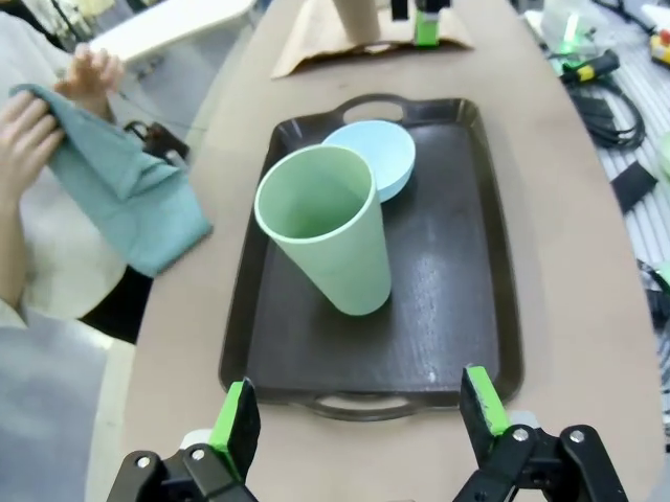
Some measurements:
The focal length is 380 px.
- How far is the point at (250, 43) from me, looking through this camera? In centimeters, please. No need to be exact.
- 77 cm.
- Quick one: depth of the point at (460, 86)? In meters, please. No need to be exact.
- 0.52 m.
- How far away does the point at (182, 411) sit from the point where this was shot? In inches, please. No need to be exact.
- 15 in.
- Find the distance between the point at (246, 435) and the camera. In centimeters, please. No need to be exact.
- 11 cm.
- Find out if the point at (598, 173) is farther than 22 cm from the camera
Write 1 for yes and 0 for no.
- 1
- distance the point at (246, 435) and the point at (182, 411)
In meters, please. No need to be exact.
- 0.31 m.
